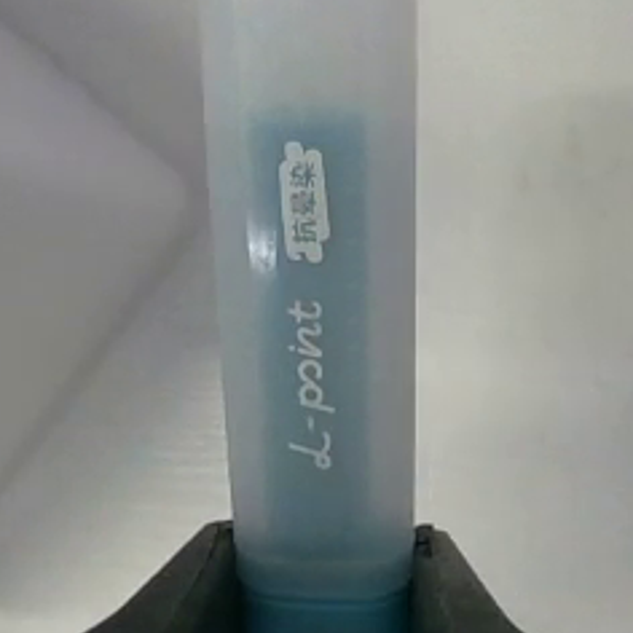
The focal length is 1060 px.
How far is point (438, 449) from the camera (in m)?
0.253
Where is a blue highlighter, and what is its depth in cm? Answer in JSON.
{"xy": [304, 9], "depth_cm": 10.6}
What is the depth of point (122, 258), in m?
0.238
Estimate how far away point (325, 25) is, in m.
0.107
